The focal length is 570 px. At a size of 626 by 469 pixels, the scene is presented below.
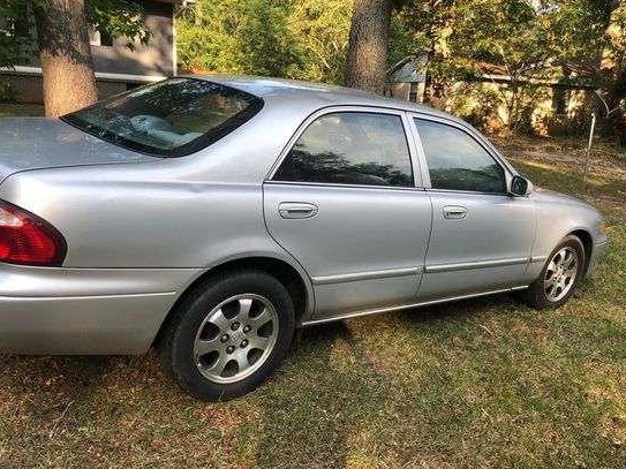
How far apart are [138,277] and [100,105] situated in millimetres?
1561

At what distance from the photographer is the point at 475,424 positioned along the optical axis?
2.99 m

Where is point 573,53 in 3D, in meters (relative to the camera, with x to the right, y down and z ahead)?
(8.83, -6.13, 19.11)

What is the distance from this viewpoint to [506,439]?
2.90m

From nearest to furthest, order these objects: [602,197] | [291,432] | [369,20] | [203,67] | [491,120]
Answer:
[291,432] < [369,20] < [602,197] < [491,120] < [203,67]

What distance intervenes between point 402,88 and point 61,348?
90.1 ft

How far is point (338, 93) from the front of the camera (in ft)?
11.4

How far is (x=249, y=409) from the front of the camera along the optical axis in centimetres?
291

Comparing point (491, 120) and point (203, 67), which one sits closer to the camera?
point (491, 120)

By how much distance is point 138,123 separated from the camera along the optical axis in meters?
3.12

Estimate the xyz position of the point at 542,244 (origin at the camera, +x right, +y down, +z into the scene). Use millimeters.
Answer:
(1764, 80, 4333)

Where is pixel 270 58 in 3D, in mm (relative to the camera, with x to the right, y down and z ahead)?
(-2134, -8841, 28579)

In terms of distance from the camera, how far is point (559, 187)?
37.6ft

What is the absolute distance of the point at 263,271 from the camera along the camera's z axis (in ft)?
9.59

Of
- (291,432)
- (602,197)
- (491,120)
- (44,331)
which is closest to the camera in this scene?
(44,331)

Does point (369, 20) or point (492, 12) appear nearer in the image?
point (369, 20)

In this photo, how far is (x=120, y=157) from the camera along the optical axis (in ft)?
8.69

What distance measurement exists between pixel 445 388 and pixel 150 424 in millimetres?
1659

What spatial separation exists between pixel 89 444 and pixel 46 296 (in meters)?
0.73

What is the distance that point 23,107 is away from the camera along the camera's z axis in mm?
17041

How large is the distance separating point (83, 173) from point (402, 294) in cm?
204

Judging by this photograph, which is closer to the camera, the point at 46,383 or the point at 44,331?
the point at 44,331

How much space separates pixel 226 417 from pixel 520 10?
12.8 m
